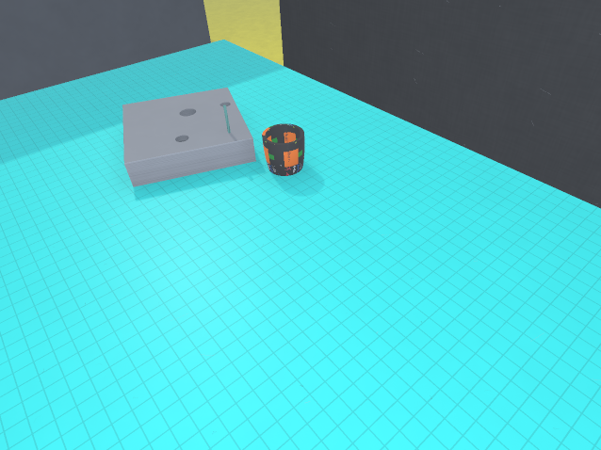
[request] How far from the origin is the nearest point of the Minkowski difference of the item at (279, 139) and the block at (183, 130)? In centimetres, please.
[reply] 1.9
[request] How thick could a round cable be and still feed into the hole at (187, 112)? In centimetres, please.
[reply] 2.7
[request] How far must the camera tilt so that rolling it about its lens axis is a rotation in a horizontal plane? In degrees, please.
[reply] 48
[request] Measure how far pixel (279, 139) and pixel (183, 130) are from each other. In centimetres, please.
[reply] 14.9
